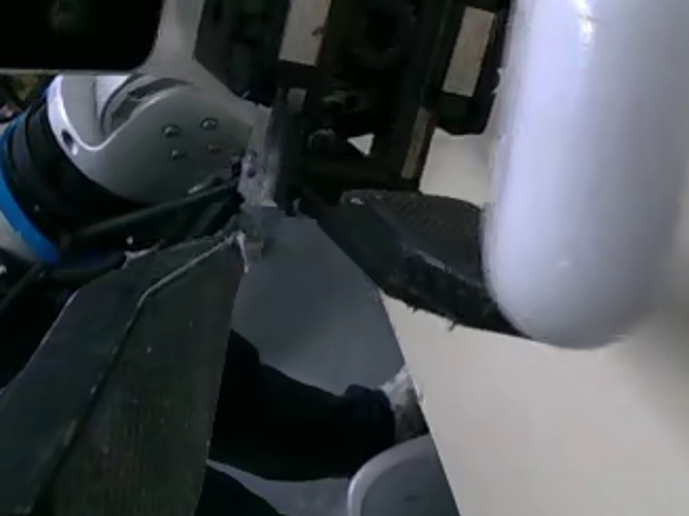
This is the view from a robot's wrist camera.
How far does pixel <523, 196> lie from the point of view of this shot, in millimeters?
85 millimeters.

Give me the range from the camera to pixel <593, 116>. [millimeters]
Roughly 79 millimeters from the viewpoint.

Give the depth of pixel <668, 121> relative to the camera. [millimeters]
Its depth is about 80 millimeters.

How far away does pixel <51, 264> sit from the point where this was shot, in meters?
Estimated at 0.341 meters.

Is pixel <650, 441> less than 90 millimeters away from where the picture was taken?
no

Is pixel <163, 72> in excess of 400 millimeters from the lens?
no

